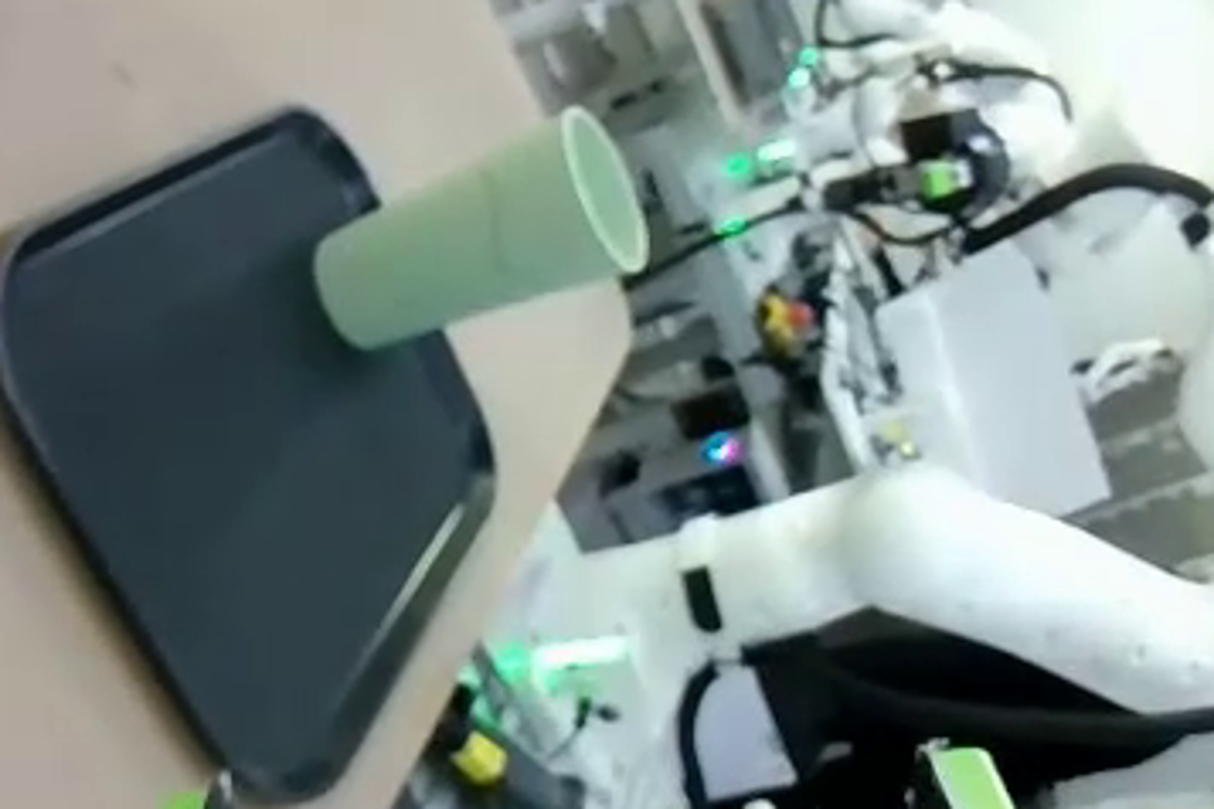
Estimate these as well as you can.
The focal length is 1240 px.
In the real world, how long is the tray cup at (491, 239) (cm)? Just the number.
17.6
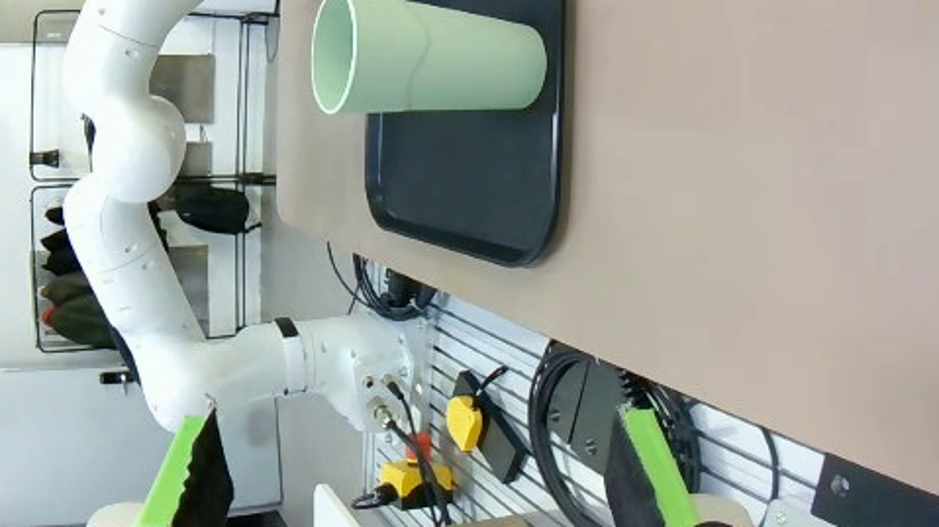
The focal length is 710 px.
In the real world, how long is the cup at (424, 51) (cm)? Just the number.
17.4
